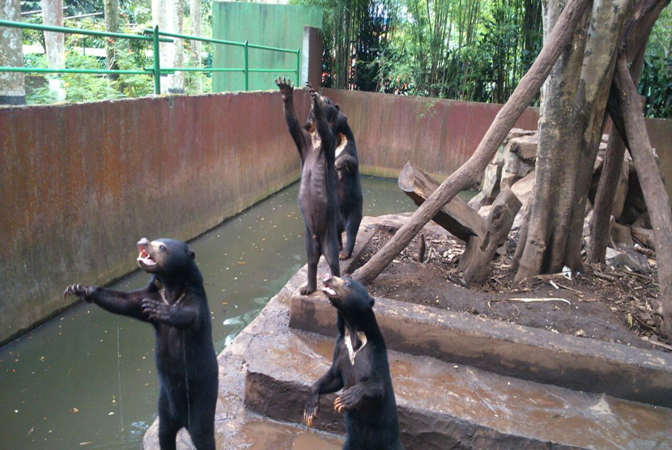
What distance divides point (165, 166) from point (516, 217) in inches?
179

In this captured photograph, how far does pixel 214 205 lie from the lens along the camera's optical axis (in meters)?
8.27

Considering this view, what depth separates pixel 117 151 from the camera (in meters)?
6.04

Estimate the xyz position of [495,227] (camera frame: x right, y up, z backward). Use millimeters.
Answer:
(1404, -18, -4816)

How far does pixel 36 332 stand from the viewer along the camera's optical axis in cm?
492

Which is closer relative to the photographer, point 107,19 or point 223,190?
point 223,190

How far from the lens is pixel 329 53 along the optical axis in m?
13.5

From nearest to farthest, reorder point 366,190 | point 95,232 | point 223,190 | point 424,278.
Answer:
point 424,278 < point 95,232 < point 223,190 < point 366,190

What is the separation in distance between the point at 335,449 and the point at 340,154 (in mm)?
2492

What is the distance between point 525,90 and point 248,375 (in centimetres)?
294

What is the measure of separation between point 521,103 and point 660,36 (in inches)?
352

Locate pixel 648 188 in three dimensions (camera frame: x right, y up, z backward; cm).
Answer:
(246, 28, -430)

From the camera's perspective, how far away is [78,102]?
5453mm

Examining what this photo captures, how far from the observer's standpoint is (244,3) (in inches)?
543

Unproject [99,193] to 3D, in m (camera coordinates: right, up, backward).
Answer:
(-2.49, 0.34, -5.76)

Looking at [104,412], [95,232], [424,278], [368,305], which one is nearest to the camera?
[368,305]

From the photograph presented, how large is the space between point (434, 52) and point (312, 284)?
9.45m

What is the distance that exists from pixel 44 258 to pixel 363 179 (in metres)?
8.34

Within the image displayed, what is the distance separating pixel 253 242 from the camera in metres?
7.72

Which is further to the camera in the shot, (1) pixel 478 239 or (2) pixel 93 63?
(2) pixel 93 63

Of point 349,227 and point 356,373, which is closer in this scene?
point 356,373

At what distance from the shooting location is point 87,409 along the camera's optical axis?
13.0 ft

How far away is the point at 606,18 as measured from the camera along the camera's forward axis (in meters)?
4.33
